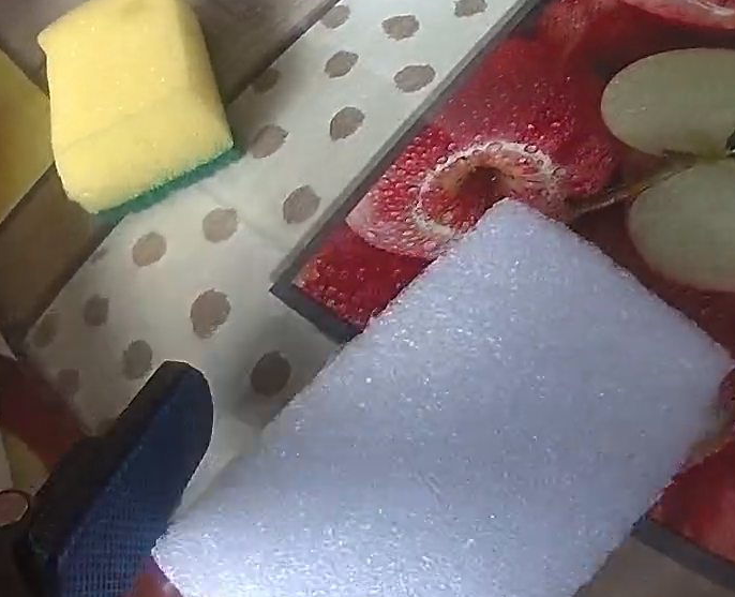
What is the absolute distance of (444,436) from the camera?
0.337 feet

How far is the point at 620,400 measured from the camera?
100 mm

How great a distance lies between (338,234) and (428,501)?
7.0 centimetres

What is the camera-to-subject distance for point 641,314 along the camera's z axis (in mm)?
105

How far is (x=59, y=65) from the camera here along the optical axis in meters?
0.158

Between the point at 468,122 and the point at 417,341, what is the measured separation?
2.62 inches

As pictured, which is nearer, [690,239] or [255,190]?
[690,239]

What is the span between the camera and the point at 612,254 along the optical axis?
129 millimetres

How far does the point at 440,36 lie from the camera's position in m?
0.166

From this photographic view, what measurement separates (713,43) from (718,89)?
1.6 centimetres

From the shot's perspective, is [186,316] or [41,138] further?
[41,138]

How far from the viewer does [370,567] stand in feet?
0.315

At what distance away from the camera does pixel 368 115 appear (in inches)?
6.34

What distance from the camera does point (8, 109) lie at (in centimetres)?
20.3

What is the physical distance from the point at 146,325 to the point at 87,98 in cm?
5.7

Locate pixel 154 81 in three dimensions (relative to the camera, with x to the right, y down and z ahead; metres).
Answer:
(-0.052, -0.049, 0.146)

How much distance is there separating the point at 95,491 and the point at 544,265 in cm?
8.0

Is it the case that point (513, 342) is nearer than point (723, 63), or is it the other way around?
point (513, 342)

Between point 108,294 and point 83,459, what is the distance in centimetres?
8.0

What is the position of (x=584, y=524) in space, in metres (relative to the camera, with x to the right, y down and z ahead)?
(0.032, 0.036, 0.094)

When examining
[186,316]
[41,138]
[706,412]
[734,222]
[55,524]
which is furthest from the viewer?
[41,138]

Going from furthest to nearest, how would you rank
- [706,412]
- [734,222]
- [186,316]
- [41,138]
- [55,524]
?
[41,138] > [186,316] > [734,222] > [706,412] > [55,524]

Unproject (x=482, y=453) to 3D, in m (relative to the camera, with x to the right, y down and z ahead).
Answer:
(0.017, 0.025, 0.101)
